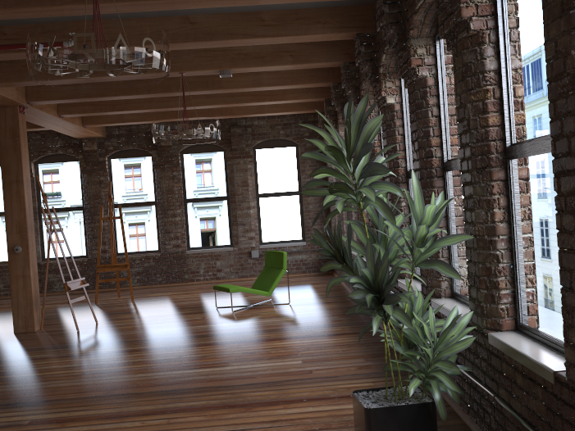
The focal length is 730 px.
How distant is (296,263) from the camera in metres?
14.9

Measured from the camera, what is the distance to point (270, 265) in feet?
36.6

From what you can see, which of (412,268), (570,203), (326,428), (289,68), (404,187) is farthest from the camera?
(289,68)

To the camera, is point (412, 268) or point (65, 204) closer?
point (412, 268)

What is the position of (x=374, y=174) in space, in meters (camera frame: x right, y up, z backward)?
(0.47, 0.22, -3.92)

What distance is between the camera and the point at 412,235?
3956 mm

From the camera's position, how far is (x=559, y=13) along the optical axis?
2812 millimetres

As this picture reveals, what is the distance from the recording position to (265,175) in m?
15.0

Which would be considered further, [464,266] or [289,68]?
[289,68]

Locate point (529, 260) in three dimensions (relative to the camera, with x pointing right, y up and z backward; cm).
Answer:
(129, -24, -384)

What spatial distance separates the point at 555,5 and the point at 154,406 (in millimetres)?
4230

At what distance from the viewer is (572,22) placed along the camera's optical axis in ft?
8.92

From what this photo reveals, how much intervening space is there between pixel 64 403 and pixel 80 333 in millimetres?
3644

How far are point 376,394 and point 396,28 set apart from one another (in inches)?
112

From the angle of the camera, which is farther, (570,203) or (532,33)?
(532,33)

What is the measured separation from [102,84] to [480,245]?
100 inches

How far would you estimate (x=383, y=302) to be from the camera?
411 centimetres

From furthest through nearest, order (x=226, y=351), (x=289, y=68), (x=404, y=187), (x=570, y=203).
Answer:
(x=289, y=68) > (x=226, y=351) > (x=404, y=187) > (x=570, y=203)

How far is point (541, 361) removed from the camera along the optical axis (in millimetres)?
3326

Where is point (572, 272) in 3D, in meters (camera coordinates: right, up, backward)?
(1.14, -0.23, -2.88)

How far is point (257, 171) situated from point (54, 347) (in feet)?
23.4

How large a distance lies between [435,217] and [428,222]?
0.09 metres

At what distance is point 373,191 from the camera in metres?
3.95
